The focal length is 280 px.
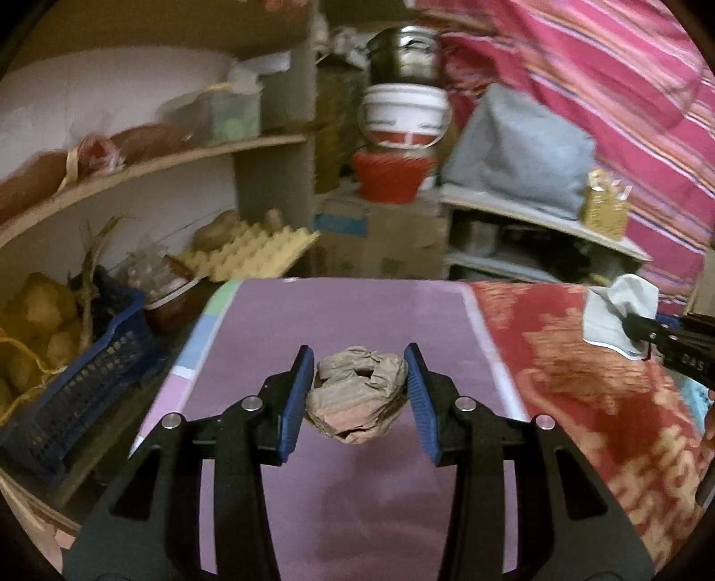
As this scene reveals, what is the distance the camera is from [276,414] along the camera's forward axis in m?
0.074

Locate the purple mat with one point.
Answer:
(349,313)

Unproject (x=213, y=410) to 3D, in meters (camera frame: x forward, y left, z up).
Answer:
(0.219, 0.138, -0.121)

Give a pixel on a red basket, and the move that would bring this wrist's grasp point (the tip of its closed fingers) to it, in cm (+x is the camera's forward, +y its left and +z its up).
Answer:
[393, 174], offset (54.6, -9.3, 32.2)

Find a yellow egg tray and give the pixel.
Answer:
(249, 257)

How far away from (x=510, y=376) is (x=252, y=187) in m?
0.770

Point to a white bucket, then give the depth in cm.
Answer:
(404, 115), 75.7 cm

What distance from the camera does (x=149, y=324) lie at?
1.183ft

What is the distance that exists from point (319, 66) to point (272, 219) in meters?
0.578

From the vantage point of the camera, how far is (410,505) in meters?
0.156

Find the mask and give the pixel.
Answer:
(618, 309)

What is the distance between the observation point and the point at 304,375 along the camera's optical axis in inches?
3.90

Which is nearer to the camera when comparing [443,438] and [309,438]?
[443,438]

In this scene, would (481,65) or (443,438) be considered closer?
(443,438)

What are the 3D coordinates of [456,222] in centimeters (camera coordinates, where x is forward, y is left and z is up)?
(84.7, -32.1, 20.3)

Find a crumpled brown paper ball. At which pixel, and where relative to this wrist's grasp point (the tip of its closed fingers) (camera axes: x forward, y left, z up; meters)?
[358, 395], offset (-0.030, -0.001, -0.008)

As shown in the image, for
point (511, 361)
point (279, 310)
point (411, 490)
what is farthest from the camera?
point (279, 310)

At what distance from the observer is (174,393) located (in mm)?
228

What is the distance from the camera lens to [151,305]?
344 millimetres

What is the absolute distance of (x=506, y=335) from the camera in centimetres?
31.7

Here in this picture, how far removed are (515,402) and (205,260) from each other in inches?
25.26

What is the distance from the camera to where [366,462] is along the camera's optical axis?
190 millimetres

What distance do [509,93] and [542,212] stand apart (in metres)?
0.400
